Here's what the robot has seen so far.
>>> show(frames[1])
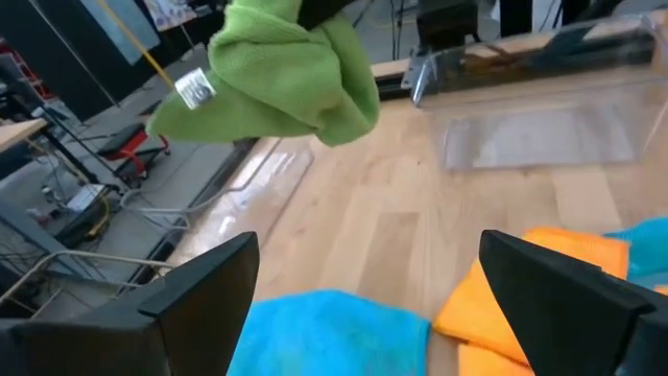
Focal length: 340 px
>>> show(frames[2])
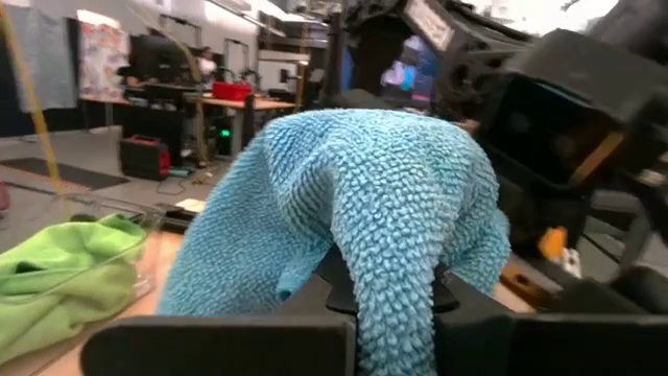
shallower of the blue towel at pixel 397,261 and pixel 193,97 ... the blue towel at pixel 397,261
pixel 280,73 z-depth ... 553.1 cm
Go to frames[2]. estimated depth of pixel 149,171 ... 381.2 cm
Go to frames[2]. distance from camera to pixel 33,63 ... 478.3 cm
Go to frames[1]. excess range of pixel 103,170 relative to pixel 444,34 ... 255.8 cm
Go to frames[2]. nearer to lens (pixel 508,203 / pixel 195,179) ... pixel 508,203
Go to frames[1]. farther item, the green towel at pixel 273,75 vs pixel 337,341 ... pixel 337,341
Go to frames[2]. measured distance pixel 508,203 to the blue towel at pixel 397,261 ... 10.8 cm
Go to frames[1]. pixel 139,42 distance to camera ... 546.6 cm
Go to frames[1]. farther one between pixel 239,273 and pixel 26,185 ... pixel 26,185
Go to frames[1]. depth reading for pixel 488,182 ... 40.4 cm
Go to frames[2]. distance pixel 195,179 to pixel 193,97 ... 118.3 cm
